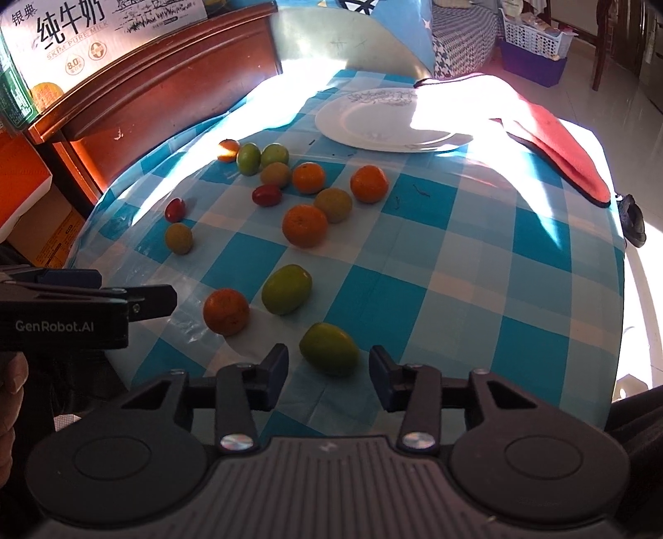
Is the pixel column number of the blue-and-white checked cloth at [484, 263] lower than that of the image's centre column?
Answer: no
Which way should the camera pan to push the blue-and-white checked cloth at [484, 263] out of the frame as quickly as possible: right or left?
Answer: left
